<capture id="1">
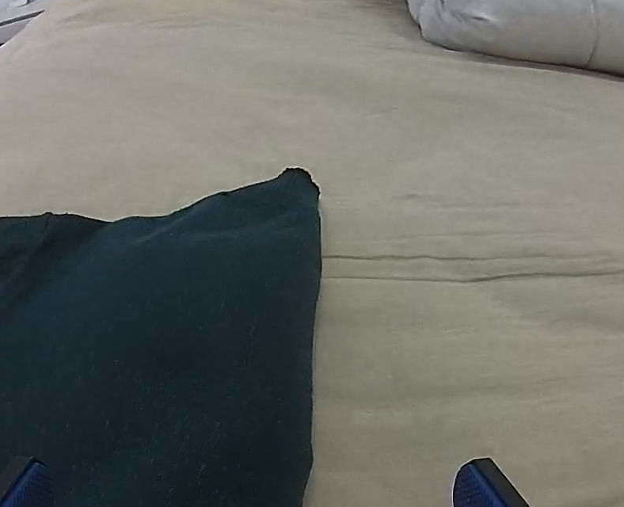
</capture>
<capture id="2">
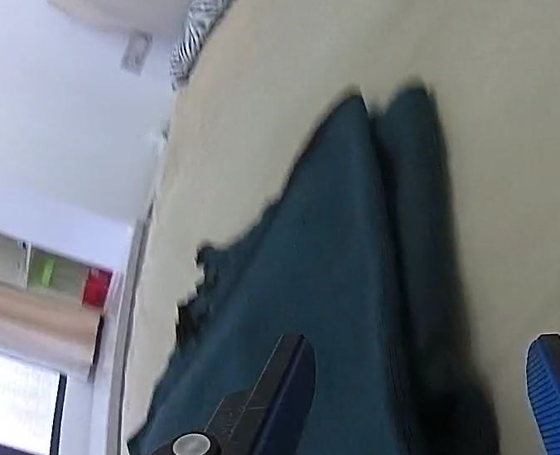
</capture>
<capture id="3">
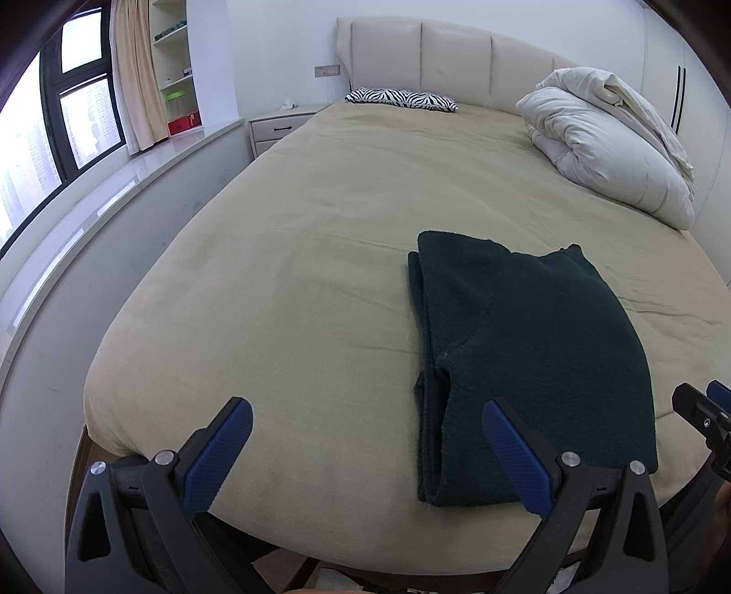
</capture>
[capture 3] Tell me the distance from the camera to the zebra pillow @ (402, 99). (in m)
1.139m

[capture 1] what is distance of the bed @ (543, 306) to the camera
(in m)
0.287m

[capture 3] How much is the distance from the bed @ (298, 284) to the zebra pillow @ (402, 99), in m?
1.427m

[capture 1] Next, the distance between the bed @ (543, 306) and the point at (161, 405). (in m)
0.233m

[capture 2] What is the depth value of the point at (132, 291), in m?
1.881m

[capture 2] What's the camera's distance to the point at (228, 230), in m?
0.439m

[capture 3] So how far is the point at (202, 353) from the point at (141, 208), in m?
1.049m

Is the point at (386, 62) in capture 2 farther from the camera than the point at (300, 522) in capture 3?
yes

